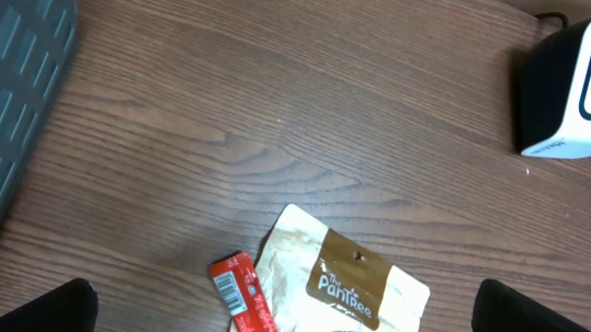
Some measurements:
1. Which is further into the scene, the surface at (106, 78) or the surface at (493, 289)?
the surface at (106, 78)
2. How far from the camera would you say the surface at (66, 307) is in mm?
about 79 mm
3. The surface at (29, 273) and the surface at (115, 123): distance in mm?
about 132 mm
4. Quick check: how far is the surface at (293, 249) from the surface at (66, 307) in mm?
about 223 mm
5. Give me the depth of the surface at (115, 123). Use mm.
about 288 mm
